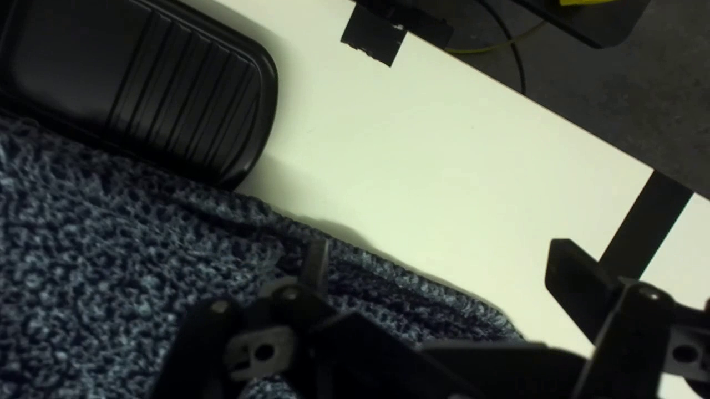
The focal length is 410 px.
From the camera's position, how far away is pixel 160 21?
35.0 centimetres

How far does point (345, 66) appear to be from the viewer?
37.3 cm

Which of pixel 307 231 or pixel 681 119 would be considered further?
pixel 681 119

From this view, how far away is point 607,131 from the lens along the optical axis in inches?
50.58

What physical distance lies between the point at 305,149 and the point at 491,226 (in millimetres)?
201

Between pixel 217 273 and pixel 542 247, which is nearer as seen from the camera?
pixel 217 273

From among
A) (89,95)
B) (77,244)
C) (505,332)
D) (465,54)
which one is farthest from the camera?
(465,54)

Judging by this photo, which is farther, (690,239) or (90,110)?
(690,239)

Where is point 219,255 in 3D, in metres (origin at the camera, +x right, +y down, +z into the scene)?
(-0.105, 0.043, 0.311)

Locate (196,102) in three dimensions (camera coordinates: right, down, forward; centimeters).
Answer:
(-14.4, -8.7, 36.3)

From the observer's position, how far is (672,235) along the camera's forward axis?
0.417 meters

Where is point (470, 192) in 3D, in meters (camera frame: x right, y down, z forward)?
(0.113, -0.008, 0.403)

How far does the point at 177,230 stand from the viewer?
0.313 meters

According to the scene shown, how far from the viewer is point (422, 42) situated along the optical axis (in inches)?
14.65

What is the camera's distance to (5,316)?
0.315m

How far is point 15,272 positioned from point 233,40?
0.251 metres

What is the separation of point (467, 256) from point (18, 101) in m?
0.437

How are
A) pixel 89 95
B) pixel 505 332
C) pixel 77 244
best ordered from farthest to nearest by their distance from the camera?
pixel 505 332
pixel 89 95
pixel 77 244

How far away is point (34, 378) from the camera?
334 mm

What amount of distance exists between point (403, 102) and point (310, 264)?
0.915 ft

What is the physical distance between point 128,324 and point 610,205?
45.9 centimetres

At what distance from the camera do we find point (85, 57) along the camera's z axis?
354 millimetres

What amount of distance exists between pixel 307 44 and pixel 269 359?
313 millimetres
